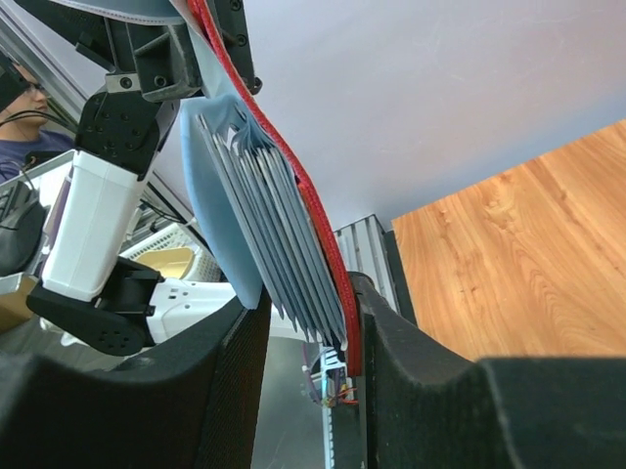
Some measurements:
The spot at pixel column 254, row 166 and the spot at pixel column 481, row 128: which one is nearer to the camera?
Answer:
the spot at pixel column 254, row 166
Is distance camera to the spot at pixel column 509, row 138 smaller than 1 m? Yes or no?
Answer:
yes
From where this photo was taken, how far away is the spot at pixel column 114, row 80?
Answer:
0.291 m
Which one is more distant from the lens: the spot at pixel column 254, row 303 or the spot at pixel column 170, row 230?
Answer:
the spot at pixel column 170, row 230
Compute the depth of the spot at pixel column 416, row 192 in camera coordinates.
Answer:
0.768 m
